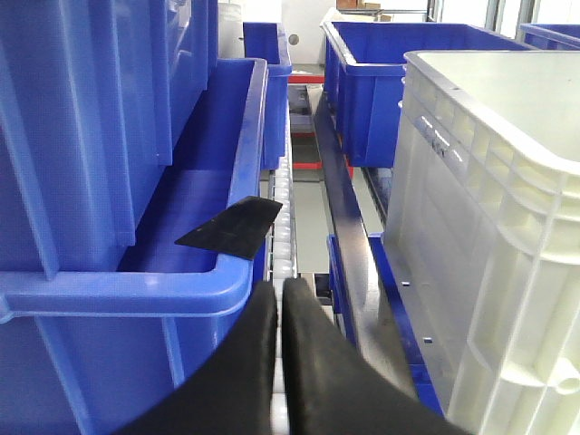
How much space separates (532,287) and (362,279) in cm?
21.3

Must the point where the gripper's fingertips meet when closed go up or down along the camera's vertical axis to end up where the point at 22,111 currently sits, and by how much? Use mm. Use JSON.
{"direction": "up", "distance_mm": 66}

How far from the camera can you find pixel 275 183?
70.3cm

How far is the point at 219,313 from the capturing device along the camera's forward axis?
8.61 inches

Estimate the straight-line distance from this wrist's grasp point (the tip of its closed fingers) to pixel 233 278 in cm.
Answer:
10.6

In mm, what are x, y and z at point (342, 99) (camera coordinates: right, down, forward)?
(112, -175, 808)

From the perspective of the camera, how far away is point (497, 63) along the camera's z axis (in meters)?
0.468

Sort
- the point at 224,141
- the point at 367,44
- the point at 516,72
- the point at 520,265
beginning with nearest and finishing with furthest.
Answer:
1. the point at 520,265
2. the point at 516,72
3. the point at 224,141
4. the point at 367,44

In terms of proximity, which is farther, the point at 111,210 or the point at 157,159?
the point at 157,159

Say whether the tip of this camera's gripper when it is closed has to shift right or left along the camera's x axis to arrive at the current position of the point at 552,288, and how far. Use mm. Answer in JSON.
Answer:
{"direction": "right", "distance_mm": 140}

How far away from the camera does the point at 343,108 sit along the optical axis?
767 millimetres

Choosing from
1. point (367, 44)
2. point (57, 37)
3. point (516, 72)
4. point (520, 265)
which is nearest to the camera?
point (57, 37)

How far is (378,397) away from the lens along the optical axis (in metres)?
0.069

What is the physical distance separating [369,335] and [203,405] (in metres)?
0.329

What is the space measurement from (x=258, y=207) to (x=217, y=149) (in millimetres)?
417

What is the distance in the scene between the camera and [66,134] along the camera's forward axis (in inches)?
7.84

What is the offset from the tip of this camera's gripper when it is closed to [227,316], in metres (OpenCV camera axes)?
(-0.029, 0.036, 0.126)

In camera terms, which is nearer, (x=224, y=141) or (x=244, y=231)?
(x=244, y=231)

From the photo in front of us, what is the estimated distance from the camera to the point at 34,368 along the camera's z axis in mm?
251

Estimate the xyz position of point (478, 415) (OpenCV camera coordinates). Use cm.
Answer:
(12.5, 13.8, 28.5)

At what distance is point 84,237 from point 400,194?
33.5 cm

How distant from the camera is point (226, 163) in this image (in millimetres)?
676

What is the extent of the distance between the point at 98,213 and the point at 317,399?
18.6 centimetres

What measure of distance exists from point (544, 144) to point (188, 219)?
16.13 inches

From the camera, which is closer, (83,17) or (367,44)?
(83,17)

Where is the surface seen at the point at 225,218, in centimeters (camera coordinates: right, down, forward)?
(-3.2, 1.3, 26.8)

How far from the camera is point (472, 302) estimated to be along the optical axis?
298mm
